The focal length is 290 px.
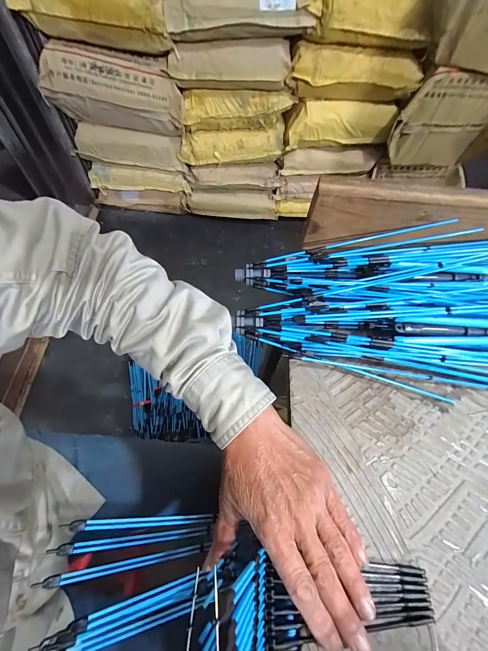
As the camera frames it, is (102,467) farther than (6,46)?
No

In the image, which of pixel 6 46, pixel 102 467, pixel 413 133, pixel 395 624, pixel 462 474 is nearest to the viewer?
pixel 395 624

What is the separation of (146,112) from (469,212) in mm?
1134

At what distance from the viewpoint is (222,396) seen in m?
0.234

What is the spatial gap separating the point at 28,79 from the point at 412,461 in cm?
139.6

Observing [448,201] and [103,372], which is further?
[103,372]

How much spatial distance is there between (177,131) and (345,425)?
1.209 metres

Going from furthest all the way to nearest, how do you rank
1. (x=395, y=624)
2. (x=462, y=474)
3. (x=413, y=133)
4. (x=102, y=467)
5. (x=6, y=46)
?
(x=413, y=133)
(x=6, y=46)
(x=102, y=467)
(x=462, y=474)
(x=395, y=624)

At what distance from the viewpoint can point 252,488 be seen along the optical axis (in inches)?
8.63

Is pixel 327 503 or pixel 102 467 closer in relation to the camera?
pixel 327 503

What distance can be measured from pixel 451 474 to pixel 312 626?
0.167m

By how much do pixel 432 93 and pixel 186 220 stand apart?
1.021 m

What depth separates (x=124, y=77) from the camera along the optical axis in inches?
37.03

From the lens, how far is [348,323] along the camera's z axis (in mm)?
308

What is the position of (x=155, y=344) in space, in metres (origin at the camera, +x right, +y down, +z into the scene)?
(-0.073, 0.016, 0.239)

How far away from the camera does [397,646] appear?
0.666 feet

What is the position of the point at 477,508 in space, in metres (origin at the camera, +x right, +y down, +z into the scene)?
(0.198, 0.155, 0.247)

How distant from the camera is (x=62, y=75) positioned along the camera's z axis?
91.1 centimetres

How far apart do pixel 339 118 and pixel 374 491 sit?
122.1 centimetres

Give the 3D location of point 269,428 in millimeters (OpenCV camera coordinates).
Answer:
(21, 85, 239)

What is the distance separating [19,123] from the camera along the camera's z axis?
1.035m

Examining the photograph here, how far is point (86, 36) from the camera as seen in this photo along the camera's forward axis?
2.827 ft

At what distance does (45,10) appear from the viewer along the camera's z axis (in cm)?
79.1
